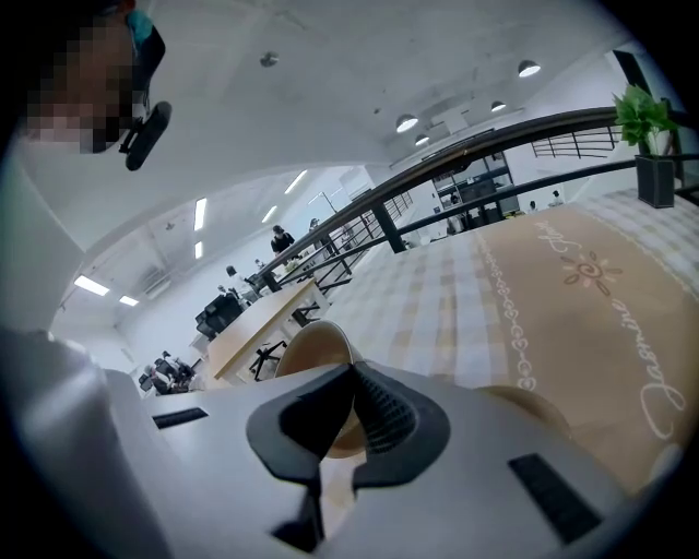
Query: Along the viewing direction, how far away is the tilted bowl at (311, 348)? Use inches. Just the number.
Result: 6.4
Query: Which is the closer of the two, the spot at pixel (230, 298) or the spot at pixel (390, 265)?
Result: spot at pixel (390, 265)
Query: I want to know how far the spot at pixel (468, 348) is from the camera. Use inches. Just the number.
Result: 7.0
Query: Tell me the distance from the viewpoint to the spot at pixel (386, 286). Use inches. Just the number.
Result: 17.0
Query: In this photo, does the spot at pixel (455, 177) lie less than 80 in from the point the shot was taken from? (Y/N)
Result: N
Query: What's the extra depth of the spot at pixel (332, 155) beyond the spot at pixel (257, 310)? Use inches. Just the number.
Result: 66.1
